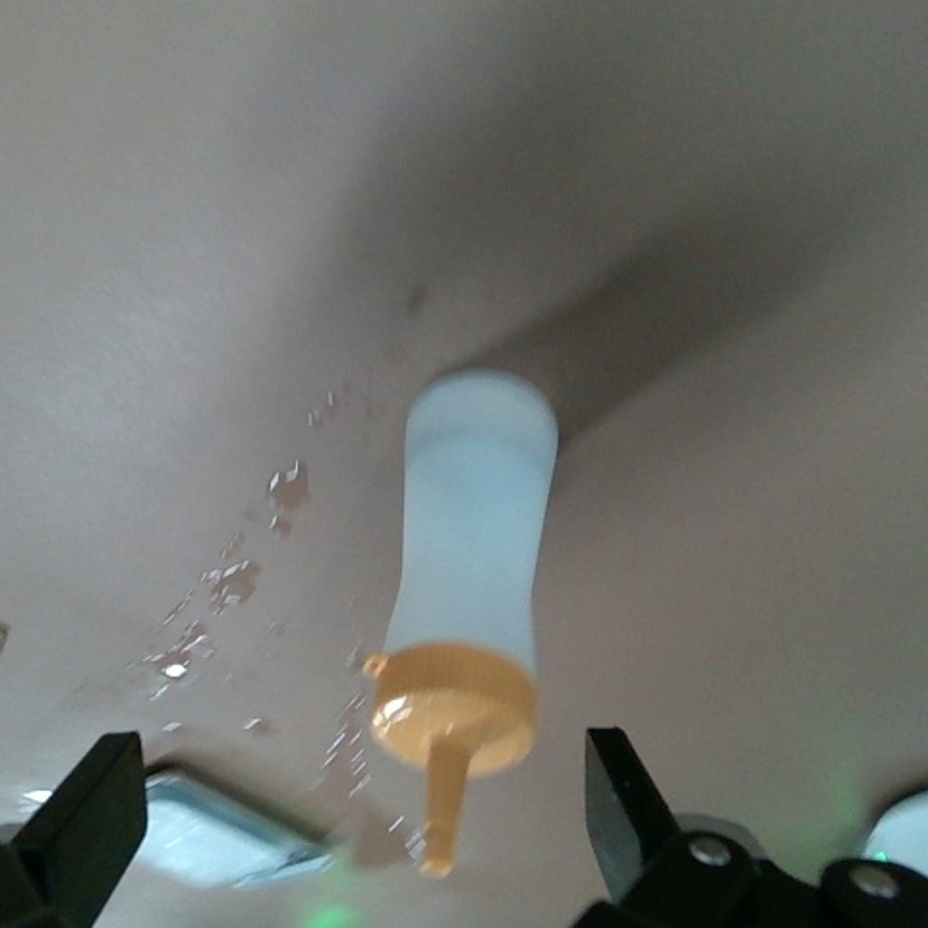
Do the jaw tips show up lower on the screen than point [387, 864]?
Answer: no
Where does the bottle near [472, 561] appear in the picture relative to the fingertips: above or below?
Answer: above
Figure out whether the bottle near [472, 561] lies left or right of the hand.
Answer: right
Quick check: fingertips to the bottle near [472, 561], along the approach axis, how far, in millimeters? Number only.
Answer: 101
